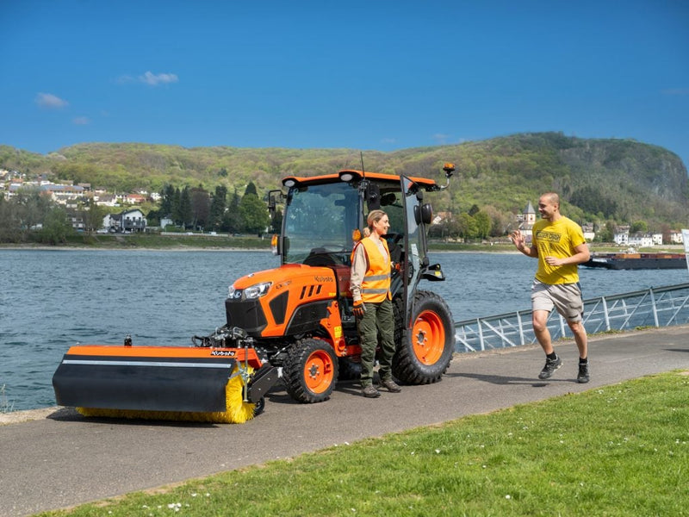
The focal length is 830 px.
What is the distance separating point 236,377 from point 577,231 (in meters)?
4.59

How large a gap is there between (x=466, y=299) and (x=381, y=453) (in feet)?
154

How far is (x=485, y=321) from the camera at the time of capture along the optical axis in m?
22.2

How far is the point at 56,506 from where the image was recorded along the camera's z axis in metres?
5.57

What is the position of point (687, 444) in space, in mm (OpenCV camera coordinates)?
(2688, 1453, 6465)

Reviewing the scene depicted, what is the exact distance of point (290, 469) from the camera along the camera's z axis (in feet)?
20.9

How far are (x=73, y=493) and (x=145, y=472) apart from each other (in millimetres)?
674

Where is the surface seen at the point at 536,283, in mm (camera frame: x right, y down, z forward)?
(2466, 316, 10625)

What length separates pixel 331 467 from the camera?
625 centimetres

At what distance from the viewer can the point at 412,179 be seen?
35.3 ft

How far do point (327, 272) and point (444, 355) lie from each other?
234cm

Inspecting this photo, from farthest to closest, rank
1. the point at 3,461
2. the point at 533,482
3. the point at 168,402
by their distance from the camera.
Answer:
the point at 168,402
the point at 3,461
the point at 533,482

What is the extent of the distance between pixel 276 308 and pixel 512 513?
15.4 feet

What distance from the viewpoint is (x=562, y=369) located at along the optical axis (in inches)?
472

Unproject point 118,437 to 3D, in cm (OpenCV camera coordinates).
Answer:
(-212, 167, 773)

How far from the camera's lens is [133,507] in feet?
17.7

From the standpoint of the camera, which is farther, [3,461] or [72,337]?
[72,337]

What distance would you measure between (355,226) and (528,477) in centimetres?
502

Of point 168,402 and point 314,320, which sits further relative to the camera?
point 314,320

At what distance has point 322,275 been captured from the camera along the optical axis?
9.76 m

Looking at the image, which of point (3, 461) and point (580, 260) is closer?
point (3, 461)

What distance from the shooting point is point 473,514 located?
4910 mm

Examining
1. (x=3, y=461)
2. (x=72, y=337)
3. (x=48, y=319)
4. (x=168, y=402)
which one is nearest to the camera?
(x=3, y=461)
